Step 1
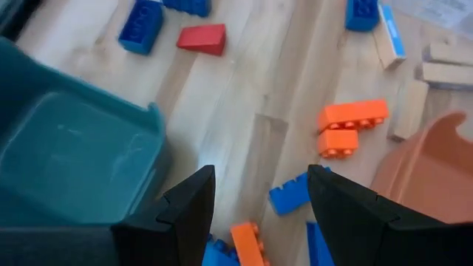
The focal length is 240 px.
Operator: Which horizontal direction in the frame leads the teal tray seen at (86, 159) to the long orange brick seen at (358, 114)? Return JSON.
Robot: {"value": "right"}
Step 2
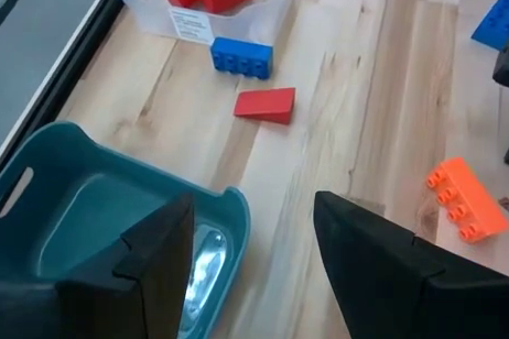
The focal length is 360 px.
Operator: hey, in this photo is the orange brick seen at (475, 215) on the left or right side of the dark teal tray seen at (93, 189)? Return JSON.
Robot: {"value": "right"}
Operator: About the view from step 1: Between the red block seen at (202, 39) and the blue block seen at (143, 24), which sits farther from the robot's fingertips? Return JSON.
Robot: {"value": "blue block"}
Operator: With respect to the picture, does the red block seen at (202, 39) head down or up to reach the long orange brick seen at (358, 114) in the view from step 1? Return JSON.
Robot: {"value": "down"}
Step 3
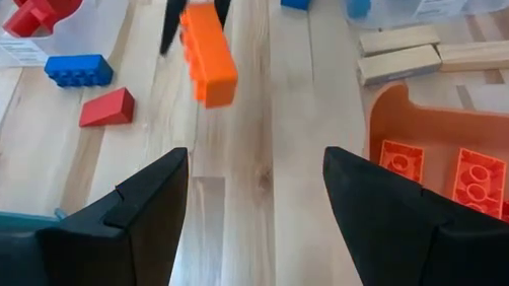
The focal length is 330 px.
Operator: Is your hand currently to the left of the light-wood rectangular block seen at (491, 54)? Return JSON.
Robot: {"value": true}
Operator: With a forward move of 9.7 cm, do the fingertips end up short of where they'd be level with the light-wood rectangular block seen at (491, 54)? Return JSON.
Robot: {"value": true}
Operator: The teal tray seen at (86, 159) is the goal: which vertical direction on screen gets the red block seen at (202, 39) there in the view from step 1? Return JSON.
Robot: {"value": "down"}
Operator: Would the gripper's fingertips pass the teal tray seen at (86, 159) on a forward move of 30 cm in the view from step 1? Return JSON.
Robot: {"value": true}
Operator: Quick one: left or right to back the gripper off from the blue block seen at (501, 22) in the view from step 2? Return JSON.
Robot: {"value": "left"}
